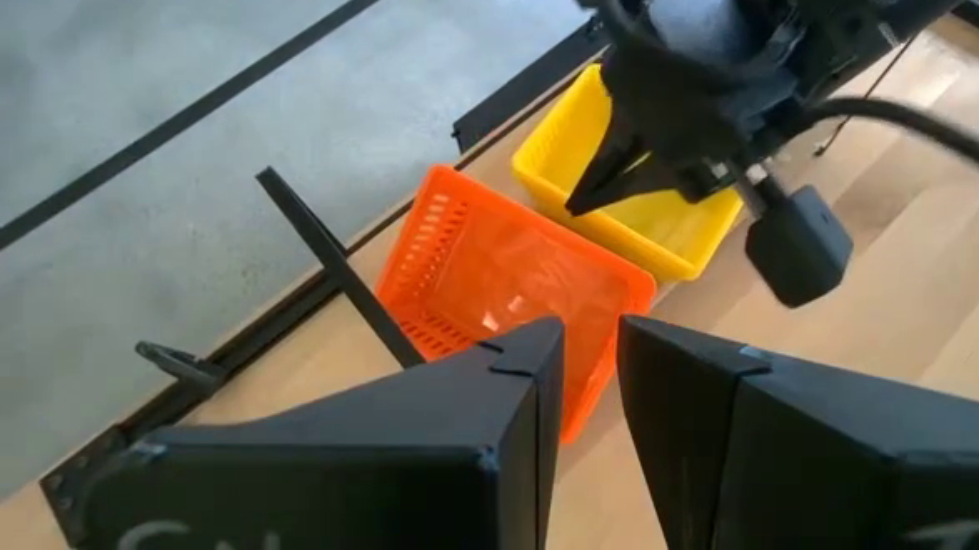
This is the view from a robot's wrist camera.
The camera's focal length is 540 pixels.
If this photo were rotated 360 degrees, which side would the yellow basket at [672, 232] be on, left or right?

Right.

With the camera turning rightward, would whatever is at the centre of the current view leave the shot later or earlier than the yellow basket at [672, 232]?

Earlier.

